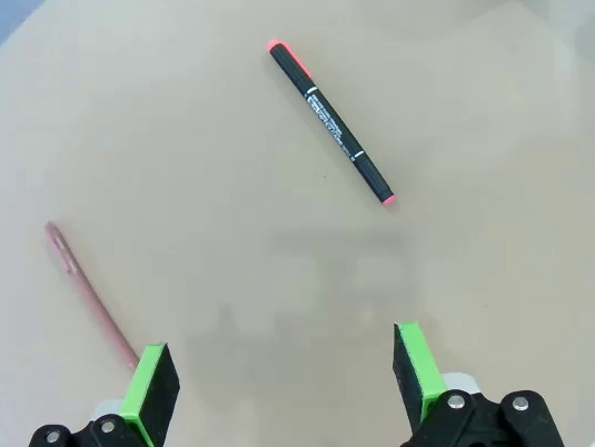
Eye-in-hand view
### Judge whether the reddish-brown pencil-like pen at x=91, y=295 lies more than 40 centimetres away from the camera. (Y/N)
N

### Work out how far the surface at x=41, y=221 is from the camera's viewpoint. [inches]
11

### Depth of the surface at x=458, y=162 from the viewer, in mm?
247

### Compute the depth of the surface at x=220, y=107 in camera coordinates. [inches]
11

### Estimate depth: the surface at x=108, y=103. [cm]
28

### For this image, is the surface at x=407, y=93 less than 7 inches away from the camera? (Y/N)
N

